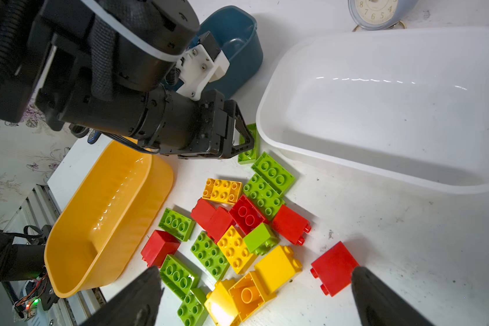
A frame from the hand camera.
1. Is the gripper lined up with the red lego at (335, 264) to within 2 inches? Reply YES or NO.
NO
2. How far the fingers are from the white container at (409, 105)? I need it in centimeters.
I'd put it at 27.7 centimeters.
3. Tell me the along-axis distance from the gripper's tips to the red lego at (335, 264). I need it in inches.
Close to 2.7 inches.
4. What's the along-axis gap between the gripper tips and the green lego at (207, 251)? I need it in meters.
About 0.138 meters along the axis.
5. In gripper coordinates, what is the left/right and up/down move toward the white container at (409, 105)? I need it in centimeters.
Move 19.9 centimeters to the right and 3.8 centimeters up.
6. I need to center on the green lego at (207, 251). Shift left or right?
Left, as far as I can tell.
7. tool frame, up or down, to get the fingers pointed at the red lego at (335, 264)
In the gripper's frame, the vertical direction toward the red lego at (335, 264) is down.
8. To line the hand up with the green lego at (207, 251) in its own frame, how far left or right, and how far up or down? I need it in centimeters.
The in-plane displacement from the gripper axis to the green lego at (207, 251) amounts to 6.5 centimeters to the left and 14.4 centimeters down.
